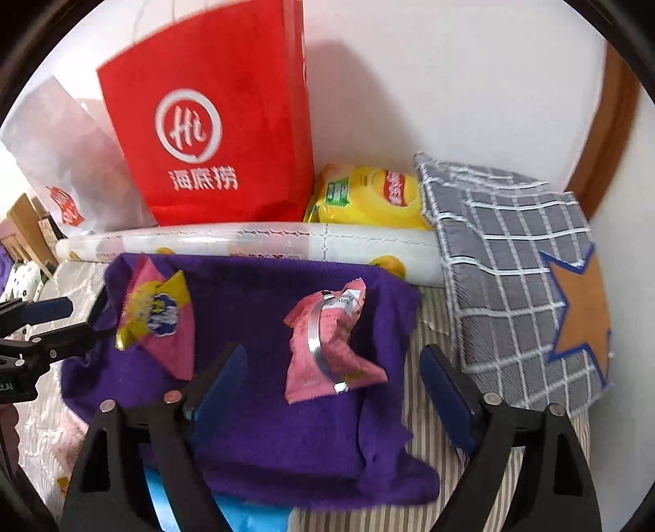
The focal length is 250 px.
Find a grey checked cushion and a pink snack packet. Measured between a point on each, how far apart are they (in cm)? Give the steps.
Grey checked cushion: at (492, 218), depth: about 24.1 cm
Pink snack packet: at (324, 366), depth: about 16.8 cm
Difference across the image: about 22.9 cm
Depth difference = 24.1 - 16.8 = 7.3 cm
Distance = sqrt(difference across the image^2 + depth difference^2) = sqrt(22.9^2 + 7.3^2) = 24.0 cm
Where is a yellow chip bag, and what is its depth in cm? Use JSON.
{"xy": [348, 194], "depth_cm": 28.4}
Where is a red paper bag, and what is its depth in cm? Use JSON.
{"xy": [208, 104], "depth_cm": 16.7}
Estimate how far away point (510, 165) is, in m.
0.294
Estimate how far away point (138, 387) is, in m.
0.180
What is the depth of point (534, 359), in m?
0.175
